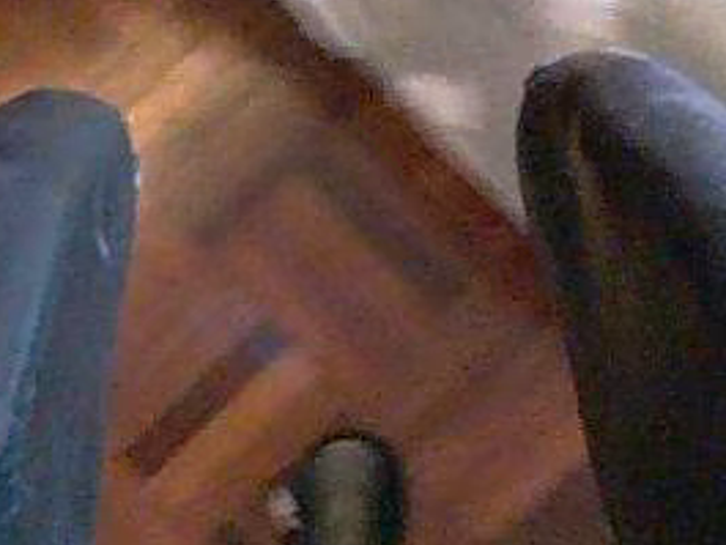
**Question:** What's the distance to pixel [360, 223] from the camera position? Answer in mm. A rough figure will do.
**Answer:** 645 mm.

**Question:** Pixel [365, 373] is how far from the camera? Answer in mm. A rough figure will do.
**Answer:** 649 mm.

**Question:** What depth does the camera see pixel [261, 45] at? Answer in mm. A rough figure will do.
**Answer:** 642 mm.

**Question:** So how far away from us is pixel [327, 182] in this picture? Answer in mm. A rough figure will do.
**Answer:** 645 mm.

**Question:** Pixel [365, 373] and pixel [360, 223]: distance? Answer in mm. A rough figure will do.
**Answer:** 89 mm.

